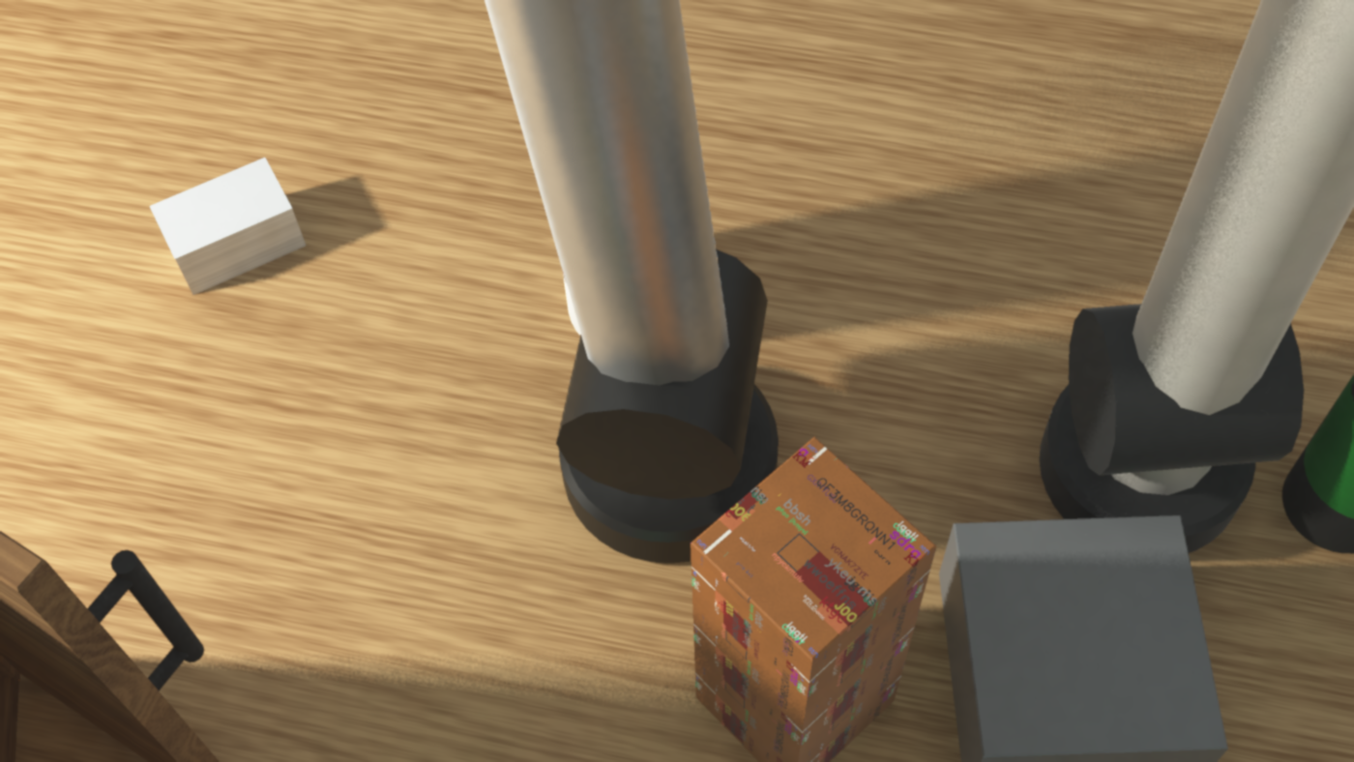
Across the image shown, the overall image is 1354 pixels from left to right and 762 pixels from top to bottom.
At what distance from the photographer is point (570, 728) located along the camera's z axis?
84.3 cm

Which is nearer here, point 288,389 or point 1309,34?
point 1309,34

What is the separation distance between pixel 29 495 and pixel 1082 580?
57.1 centimetres

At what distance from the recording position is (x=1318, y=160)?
2.051ft

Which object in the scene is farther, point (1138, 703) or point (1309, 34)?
point (1138, 703)

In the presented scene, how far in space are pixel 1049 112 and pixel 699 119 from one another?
221mm

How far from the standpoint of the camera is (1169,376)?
0.774 metres

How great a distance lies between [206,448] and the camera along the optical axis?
930mm

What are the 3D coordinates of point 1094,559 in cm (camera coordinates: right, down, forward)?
(20.6, 8.8, 81.4)

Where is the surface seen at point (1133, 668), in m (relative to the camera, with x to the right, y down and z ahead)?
(0.218, 0.137, 0.785)

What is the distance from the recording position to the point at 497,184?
1.019 meters

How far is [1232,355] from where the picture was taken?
744 millimetres

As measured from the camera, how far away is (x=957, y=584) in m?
0.819

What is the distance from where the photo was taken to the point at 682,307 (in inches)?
28.48

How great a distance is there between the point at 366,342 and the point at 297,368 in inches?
1.65

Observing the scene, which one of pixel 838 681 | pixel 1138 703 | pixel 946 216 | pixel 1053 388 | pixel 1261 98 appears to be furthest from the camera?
pixel 946 216

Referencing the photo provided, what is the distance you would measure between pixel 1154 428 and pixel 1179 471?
0.061m
